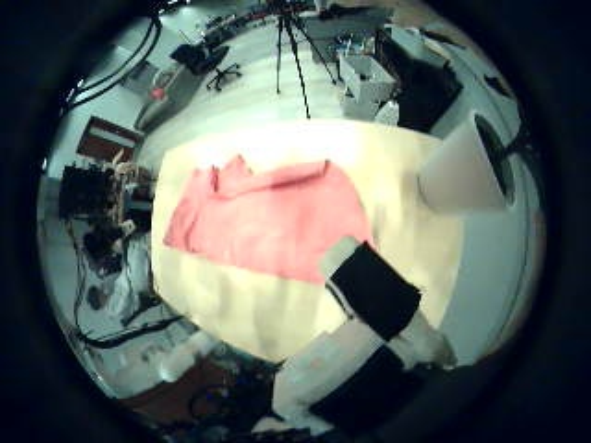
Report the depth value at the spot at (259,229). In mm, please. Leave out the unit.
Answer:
340
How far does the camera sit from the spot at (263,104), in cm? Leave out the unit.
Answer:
131.3
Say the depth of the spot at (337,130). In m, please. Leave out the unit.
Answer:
0.320
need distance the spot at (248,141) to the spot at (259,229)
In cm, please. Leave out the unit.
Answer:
27.6
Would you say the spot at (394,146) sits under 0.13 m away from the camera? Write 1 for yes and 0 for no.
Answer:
0
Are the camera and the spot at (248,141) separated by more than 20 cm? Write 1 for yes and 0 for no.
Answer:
1
